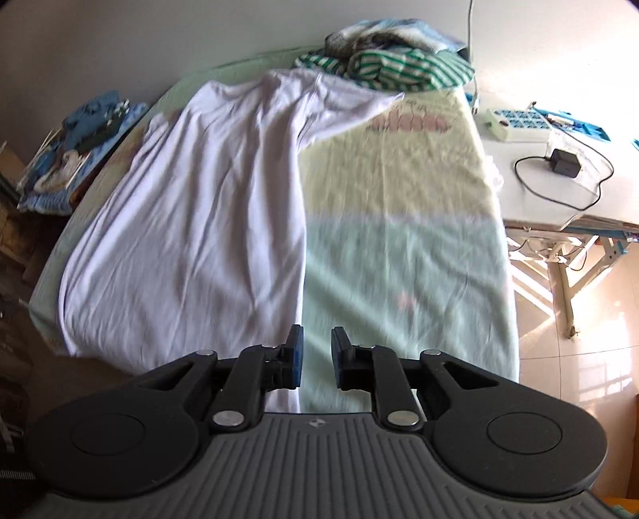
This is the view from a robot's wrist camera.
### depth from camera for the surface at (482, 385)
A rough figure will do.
I'd say 3 inches.

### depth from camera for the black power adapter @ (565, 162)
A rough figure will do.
I'd say 17 inches.

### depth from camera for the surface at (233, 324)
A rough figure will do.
I'd say 11 inches.

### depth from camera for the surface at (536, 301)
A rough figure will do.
I'd say 38 inches.

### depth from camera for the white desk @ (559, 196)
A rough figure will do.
I'd say 17 inches.

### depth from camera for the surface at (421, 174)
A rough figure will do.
I'd say 13 inches.

